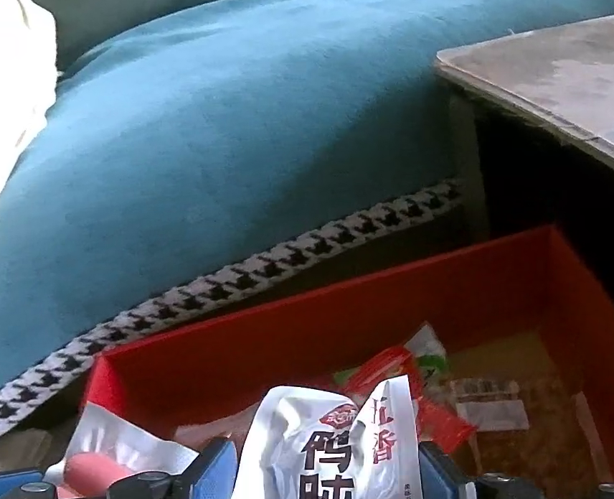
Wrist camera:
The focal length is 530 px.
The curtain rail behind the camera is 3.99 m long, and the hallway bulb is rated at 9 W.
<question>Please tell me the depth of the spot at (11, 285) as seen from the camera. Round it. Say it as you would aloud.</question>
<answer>twelve inches</answer>
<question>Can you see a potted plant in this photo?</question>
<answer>No, there is no potted plant in view.</answer>
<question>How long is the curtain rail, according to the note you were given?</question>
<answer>3.99 m</answer>
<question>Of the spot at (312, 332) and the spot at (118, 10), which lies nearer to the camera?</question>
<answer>the spot at (312, 332)</answer>
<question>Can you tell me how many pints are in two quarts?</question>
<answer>Four pints</answer>
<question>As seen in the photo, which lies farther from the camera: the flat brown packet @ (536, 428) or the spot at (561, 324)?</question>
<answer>the spot at (561, 324)</answer>
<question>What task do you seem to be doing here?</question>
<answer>I seem to be moving a packet into or out of a box of packaged items.</answer>
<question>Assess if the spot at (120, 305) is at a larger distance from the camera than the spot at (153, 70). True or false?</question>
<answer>false</answer>
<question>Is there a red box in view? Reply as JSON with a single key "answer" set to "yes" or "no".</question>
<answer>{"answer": "yes"}</answer>
